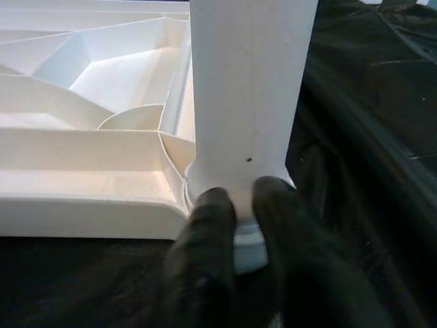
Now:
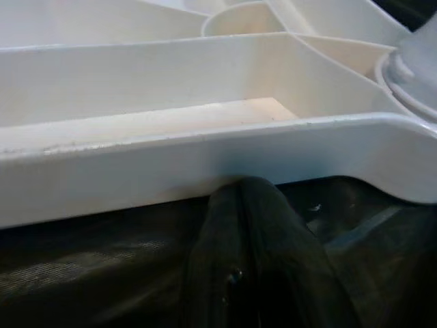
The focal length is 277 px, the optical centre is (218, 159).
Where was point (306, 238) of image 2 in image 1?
on the gripper
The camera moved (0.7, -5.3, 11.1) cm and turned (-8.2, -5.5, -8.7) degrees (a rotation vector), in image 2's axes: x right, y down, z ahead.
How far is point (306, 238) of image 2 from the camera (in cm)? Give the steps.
In image 1: it moves with the camera, so can't triangulate
Depth: about 6.1 cm
